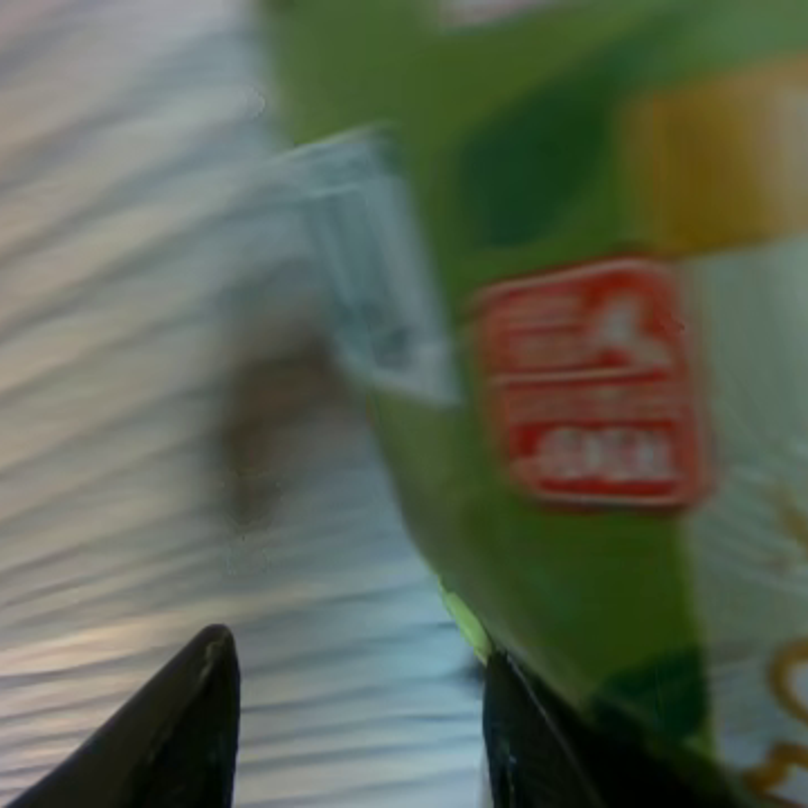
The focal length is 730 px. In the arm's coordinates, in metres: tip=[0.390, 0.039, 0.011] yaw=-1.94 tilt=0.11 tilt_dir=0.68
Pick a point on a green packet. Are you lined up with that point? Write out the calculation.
Green packet: pixel (692, 216)
Spot straight below the gripper: (370, 581)
Offset right in the picture ≈ 0.029 m
Offset up in the picture ≈ 0.059 m
Picture right, in the arm's axes = (cos(yaw), sin(yaw)) = (cos(-1.94), sin(-1.94)) = (-0.361, -0.933)
Picture up, in the arm's axes = (-sin(yaw), cos(yaw)) = (0.933, -0.361)
Move = offset right × picture right + offset up × picture up = 0.029 × (-0.361, -0.933) + 0.059 × (0.933, -0.361) = (0.045, -0.048) m
New position = tip + move = (0.390, 0.039) + (0.045, -0.048) = (0.435, -0.009) m
Distance to move = √(0.045² + (-0.048)²) = 0.066 m
Lined up (within 0.02 m)? 0.066 ≥ 0.02, so no
